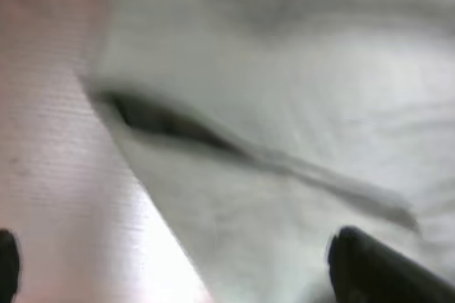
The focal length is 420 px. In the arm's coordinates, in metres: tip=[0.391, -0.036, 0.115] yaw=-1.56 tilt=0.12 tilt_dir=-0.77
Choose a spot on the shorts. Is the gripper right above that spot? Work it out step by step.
Shorts: pixel (339, 64)
Going straight down, the gripper lands at: (153, 81)
Error right in the picture ~ 0.096 m
Error up in the picture ~ 0.008 m
Picture right, in the arm's axes = (cos(yaw), sin(yaw)) = (cos(-1.56), sin(-1.56)) = (0.011, -1.000)
Picture up, in the arm's axes = (-sin(yaw), cos(yaw)) = (1.000, 0.011)
Move = error right * picture right + error up * picture up = 0.096 * (0.011, -1.000) + 0.008 * (1.000, 0.011) = (0.009, -0.096) m
New position = tip + move = (0.391, -0.036) + (0.009, -0.096) = (0.400, -0.132) m
Distance to move = sqrt(0.009**2 + (-0.096)**2) = 0.096 m
Lined up (within 0.02 m)? 0.096 >= 0.02, so no
